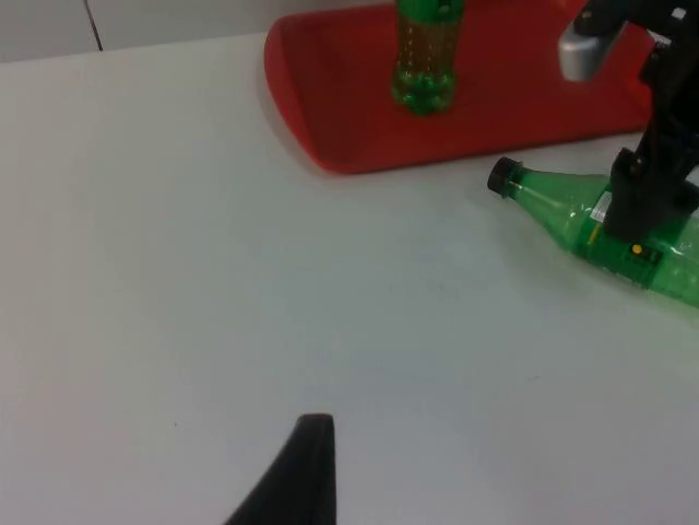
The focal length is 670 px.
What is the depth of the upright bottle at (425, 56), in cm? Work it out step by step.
Real span ~ 5.1 cm
Edge pixels: (396, 55), (453, 58)
Apparent span = sqrt((453 - 396)**2 + (58 - 55)**2) = 57 px
Depth = focal length * real span / apparent span = 670 * 5.1 / 57 = 59.9 cm
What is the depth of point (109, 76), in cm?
67.7
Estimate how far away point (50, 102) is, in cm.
64.9
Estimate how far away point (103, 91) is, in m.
0.66
